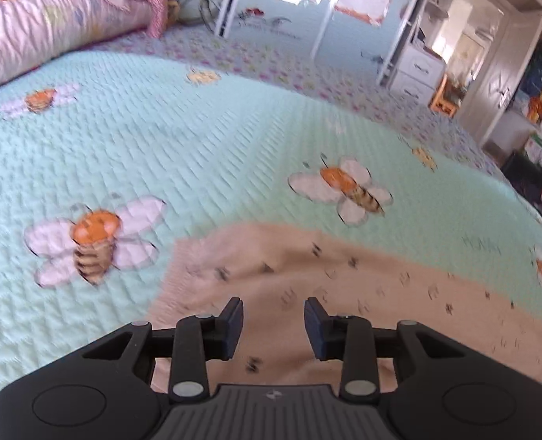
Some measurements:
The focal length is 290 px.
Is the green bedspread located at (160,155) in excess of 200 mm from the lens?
Yes
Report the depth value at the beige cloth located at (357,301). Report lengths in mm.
Estimated at 254 mm.
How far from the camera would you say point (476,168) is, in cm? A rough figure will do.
Depth: 80 cm.
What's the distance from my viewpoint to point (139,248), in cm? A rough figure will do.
I'd say 25 cm.
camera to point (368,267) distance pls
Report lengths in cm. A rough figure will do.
It's about 29 cm away.
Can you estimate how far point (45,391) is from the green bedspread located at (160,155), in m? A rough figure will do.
Approximately 0.34 m.
